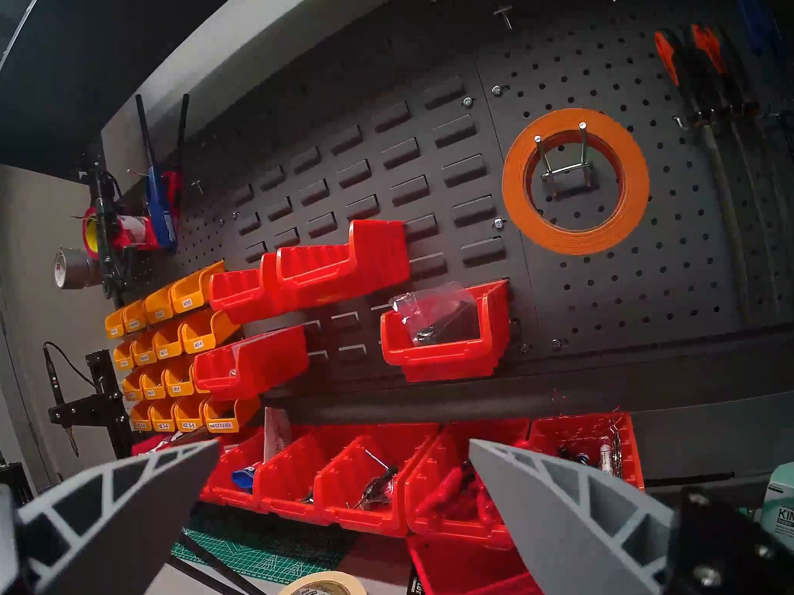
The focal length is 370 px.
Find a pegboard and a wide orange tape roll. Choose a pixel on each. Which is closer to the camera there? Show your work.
Pegboard: pixel (366, 128), depth ~ 48.7 cm
Wide orange tape roll: pixel (556, 128), depth ~ 26.5 cm
Comparison: 26.5 < 48.7
Closer to the camera: wide orange tape roll
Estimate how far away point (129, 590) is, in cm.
6.7
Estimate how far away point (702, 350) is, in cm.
33.8
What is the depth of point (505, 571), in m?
0.377
